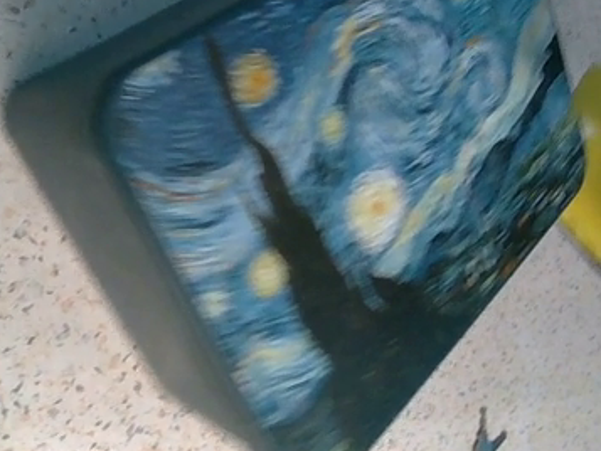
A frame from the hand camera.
tcp to the key seen at [487, 446] along the approach axis, how far
In cm, please. Just the number. Answer: 17.8
Could you tell me how far to the left or right the key seen at [487, 446] is from the fingers? In cm, please. Just the number. Count right as positive. Answer: +10.0
Straight-line distance, gripper fingertips to the box seen at [332, 194]? In cm, please. Just the number. Answer: 8.1
On the wrist camera, does the arm need to shift up or down to be pointed dead at the key seen at [487, 446]? Answer: down
